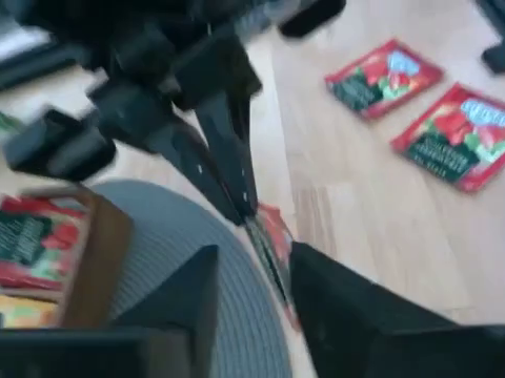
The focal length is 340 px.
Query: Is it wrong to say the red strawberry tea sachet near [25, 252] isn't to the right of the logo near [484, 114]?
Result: No.
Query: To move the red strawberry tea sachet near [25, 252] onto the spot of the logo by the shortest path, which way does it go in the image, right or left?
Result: Right.
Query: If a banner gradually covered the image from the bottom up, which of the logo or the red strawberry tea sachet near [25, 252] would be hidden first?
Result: The red strawberry tea sachet.
